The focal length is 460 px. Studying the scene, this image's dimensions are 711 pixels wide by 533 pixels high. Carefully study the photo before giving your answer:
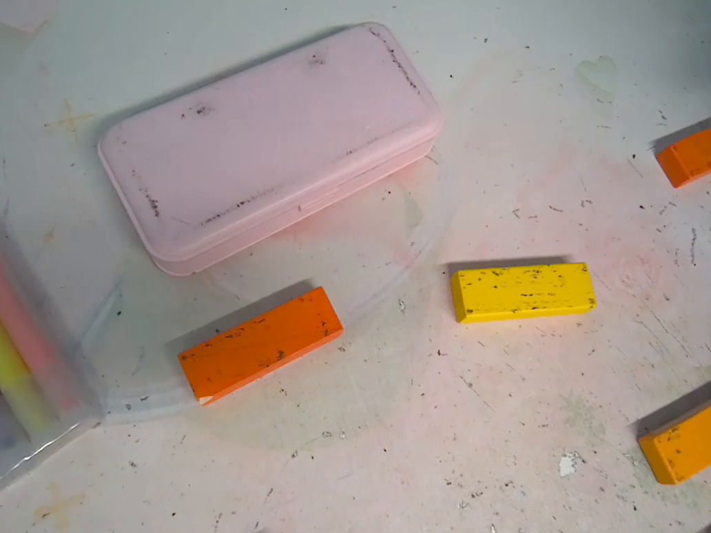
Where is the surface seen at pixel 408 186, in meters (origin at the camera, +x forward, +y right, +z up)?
(0.319, 0.035, 0.048)

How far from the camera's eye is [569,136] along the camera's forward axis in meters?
0.354

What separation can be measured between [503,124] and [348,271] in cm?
16.0

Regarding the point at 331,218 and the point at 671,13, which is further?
the point at 671,13

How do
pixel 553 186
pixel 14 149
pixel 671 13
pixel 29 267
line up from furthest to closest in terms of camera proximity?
1. pixel 671 13
2. pixel 553 186
3. pixel 14 149
4. pixel 29 267

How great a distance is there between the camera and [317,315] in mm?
265

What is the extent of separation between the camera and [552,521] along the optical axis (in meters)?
0.258

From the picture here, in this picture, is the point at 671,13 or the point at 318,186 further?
the point at 671,13

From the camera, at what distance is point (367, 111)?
0.978ft

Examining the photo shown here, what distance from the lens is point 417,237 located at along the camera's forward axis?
307 mm

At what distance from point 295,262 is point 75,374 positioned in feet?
0.438

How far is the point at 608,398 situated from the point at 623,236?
110 mm

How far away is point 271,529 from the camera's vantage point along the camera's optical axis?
235 mm

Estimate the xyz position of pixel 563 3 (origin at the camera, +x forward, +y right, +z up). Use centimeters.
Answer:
(39.9, 16.9, 19.7)

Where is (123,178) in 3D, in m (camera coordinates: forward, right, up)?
(0.260, -0.127, 0.044)

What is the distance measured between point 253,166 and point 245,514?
0.593 feet

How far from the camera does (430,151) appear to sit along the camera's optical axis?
331mm

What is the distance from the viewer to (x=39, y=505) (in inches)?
8.85

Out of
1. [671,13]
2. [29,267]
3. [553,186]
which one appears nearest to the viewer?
[29,267]

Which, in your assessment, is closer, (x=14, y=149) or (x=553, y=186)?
(x=14, y=149)

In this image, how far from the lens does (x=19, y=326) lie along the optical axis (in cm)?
24.1

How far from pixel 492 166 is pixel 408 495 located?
0.214m

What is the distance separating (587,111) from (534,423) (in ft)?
0.746
